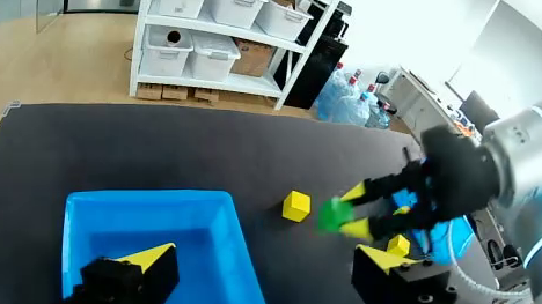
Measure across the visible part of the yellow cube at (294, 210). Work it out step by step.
Real span ~ 4.4 cm
Edges: (291, 221), (301, 192)
Span in the image = sqrt((301 - 291)**2 + (221 - 192)**2) = 31 px
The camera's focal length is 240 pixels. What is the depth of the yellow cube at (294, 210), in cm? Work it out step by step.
Depth = focal length * real span / span in the image = 240 * 4.4 / 31 = 34.1 cm
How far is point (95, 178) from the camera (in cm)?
26.2
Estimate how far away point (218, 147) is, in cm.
38.8
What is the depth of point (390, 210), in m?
0.46
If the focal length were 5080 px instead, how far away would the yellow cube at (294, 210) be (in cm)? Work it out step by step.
Depth = focal length * real span / span in the image = 5080 * 4.4 / 31 = 721.0 cm
